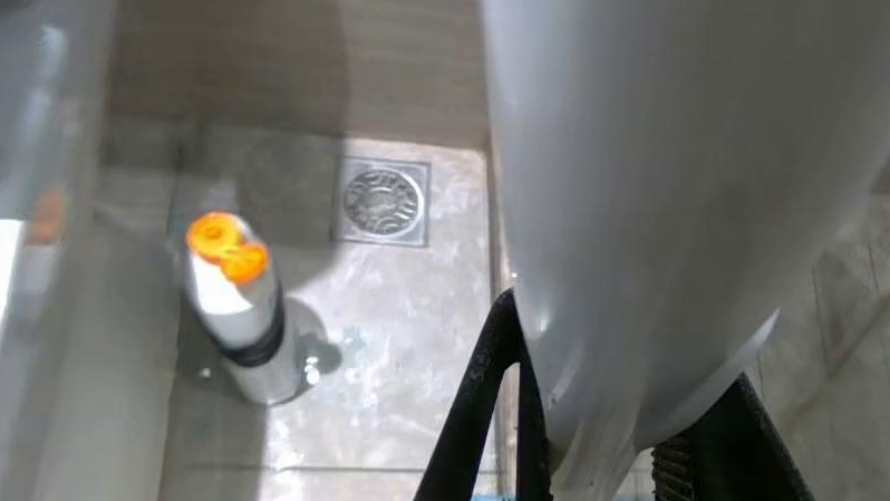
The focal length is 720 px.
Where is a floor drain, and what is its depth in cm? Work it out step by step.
Pixel: (381, 205)
Endpoints: (338, 198), (427, 205)
Apparent span = sqrt((427 - 338)**2 + (205 - 198)**2) = 89 px
True span ~ 9.5 cm
Distance from the camera = focal length * true span / apparent span = 720 * 9.5 / 89 = 76.9 cm
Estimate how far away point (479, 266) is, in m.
0.780
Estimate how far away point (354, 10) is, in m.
0.607
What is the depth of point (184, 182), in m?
0.733
